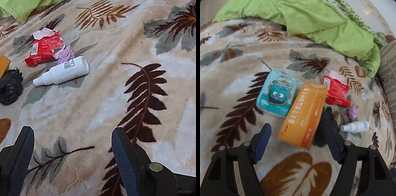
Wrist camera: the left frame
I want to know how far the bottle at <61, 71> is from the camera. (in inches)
11.3

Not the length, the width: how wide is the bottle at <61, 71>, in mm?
30

